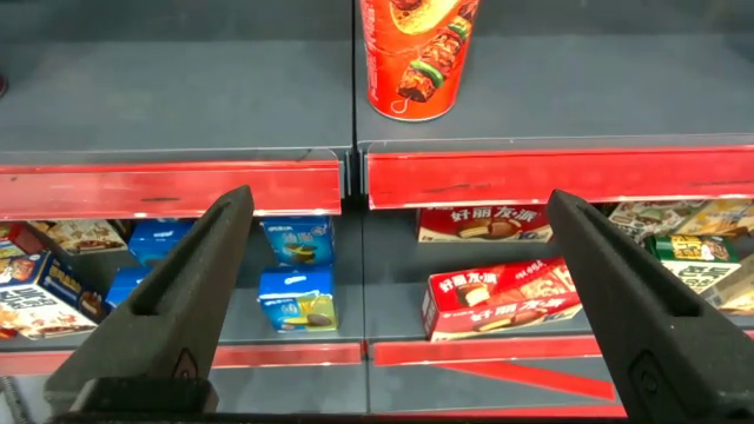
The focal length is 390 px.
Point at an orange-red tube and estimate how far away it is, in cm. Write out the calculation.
Position in the image: (411, 59)
Opposite edges: (368, 60), (464, 60)
Size in pixels = 464 - 368 = 96 px
True size ≈ 6.7 cm
Distance = focal length * true size / size in pixels = 390 * 6.7 / 96 = 27.2 cm
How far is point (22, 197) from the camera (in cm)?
26.2
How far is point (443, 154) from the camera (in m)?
0.275
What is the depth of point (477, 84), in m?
0.314
